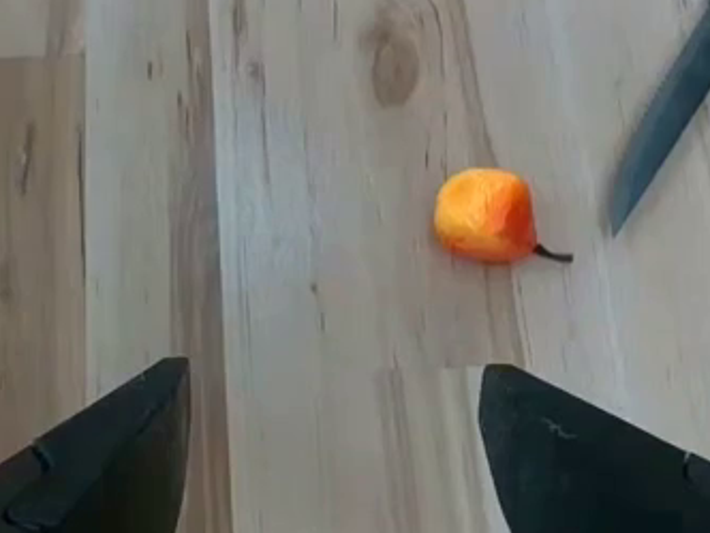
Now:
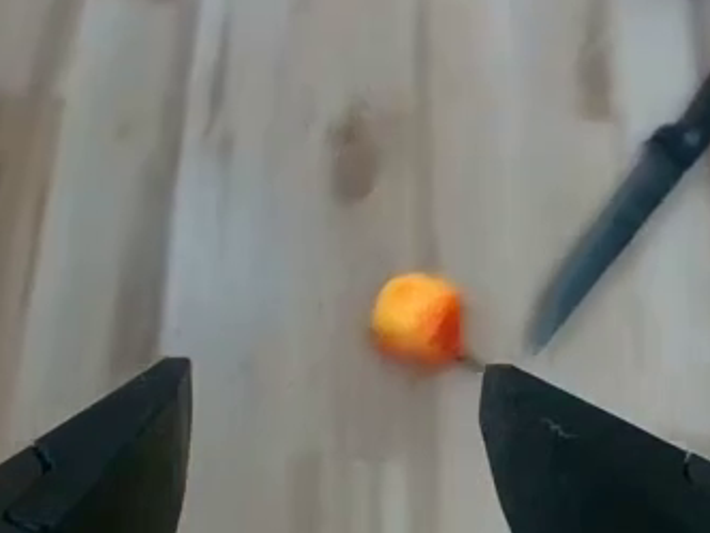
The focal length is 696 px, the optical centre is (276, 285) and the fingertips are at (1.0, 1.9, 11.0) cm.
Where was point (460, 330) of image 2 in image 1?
[529, 218]
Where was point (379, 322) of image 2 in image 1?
[442, 225]
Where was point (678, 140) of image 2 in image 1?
out of view
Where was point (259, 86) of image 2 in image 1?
[281, 2]
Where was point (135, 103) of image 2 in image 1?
[157, 41]
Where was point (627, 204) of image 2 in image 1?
[697, 59]
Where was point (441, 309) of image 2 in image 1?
[505, 200]
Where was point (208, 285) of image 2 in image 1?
[260, 213]
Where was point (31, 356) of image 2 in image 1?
[96, 311]
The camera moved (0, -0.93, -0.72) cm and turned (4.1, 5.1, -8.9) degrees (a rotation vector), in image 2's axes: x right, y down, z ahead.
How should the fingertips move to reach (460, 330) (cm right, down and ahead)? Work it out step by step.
Same point in image 1: (529, 218)
Lens distortion: small
Without the rotation = (529, 218) rotated by (-4.1, -5.1, 8.9) degrees = (464, 303)
Shift in y = 303 - 330 = -27 px
Pixels from centre = 303 - 285 = 18 px
Depth = (focal length * move down - pixels from centre * move ahead) / shift = (696 * (-0.93) - 18 * (-0.72)) / (-27) = (-647.28 - (-12.96)) / (-27) = -634.32 / (-27) = 23.5 cm
Right of the camera = (x - centre x) * depth / focal length = (460 - 276) * 23.5 / 696 = 6.2 cm
Down from the camera = (y - centre y) * depth / focal length = (330 - 285) * 23.5 / 696 = 1.5 cm
Offset = (right, down, depth) - fingertips = (6.2, 1.5, 23.5) - (1.0, 1.9, 11.0) = (5.2, -0.4, 12.5) cm
Would the fingertips close on that exact spot? no
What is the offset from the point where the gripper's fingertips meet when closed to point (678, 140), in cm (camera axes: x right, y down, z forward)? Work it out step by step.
Same point in image 1: out of view, so can't triangulate
Estimated depth ≈ 28.4 cm
Right of the camera ≈ 16.6 cm
Down from the camera ≈ -6.0 cm
Offset = (right, down, depth) - fingertips = (16.6, -6.0, 28.4) - (1.0, 1.9, 11.0) = (15.6, -7.9, 17.4) cm
Would the fingertips close on that exact spot? no
